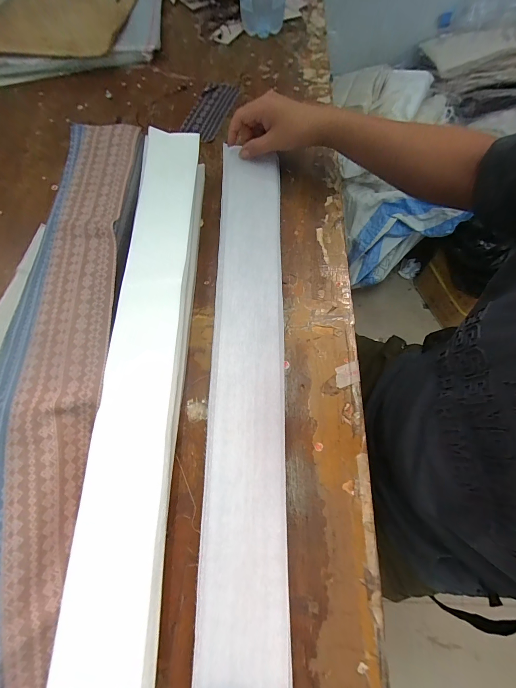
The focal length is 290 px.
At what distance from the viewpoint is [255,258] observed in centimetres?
38.0

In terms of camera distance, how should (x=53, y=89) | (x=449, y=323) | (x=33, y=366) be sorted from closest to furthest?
1. (x=33, y=366)
2. (x=53, y=89)
3. (x=449, y=323)

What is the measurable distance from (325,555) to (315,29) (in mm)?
897

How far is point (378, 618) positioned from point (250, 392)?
9.43 inches

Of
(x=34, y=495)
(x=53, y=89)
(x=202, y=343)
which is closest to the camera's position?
(x=34, y=495)

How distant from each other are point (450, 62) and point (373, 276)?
80.5 cm

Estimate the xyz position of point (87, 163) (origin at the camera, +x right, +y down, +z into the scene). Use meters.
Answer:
(-0.231, -0.244, 0.393)

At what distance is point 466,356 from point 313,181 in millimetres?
336

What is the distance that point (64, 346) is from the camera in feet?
0.999

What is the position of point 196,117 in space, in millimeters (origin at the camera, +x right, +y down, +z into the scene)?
(-109, -404, 517)

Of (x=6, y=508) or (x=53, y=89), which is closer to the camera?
(x=6, y=508)

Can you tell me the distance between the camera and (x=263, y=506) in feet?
0.931

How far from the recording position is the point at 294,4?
595 mm

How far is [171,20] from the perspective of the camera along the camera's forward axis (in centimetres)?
61.3

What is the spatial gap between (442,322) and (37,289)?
1.241 metres

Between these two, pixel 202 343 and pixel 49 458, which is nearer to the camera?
pixel 49 458

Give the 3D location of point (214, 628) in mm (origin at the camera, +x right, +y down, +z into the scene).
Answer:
(-39, 253, 258)

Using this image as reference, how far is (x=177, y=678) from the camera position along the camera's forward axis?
0.269 metres

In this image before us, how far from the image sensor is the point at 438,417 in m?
0.300

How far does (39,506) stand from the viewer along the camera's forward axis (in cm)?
25.9

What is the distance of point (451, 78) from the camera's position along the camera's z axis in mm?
918

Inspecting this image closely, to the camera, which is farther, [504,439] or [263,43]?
[263,43]

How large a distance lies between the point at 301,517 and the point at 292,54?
2.607 ft
